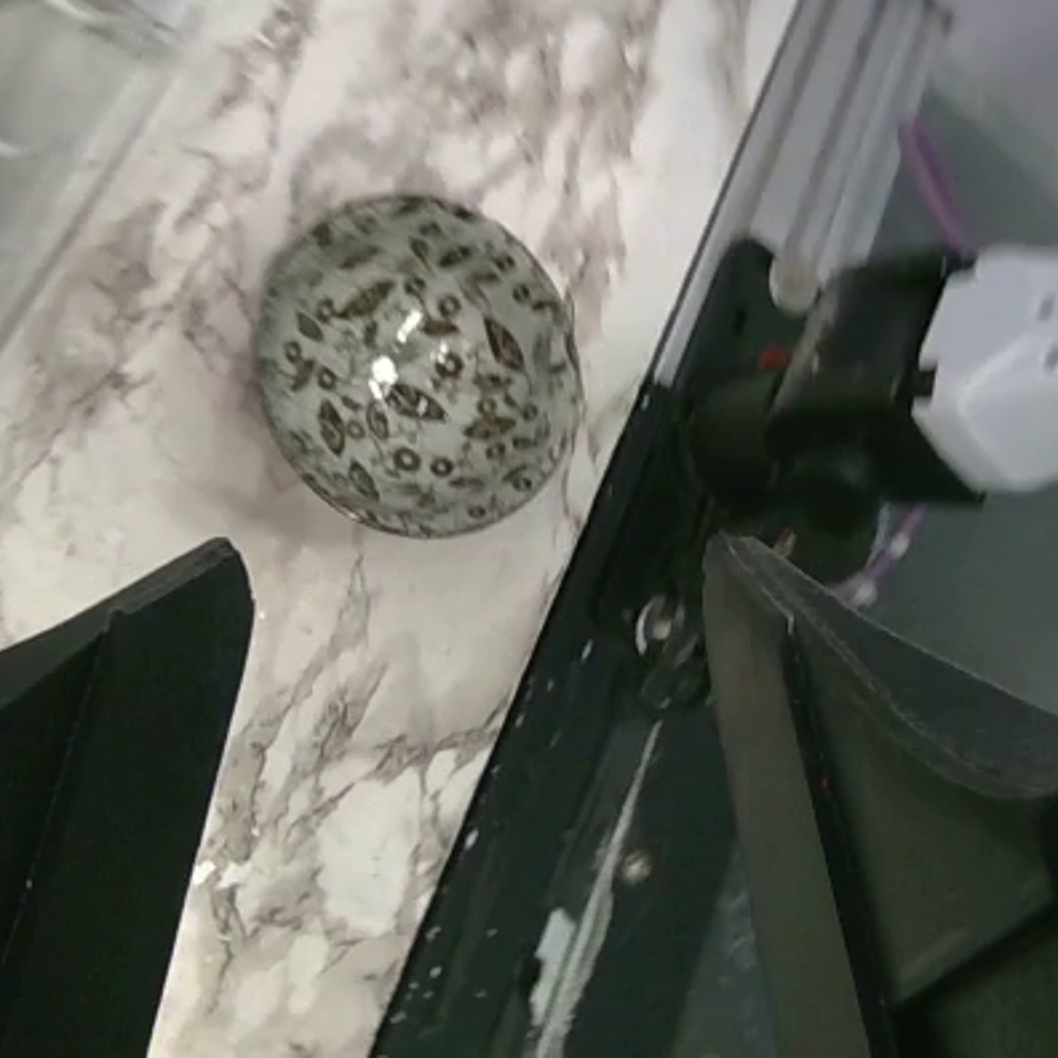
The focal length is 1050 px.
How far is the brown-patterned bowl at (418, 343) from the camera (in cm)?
35.3
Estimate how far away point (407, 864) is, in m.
0.385
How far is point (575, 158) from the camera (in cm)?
46.2
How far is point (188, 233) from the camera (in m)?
0.376
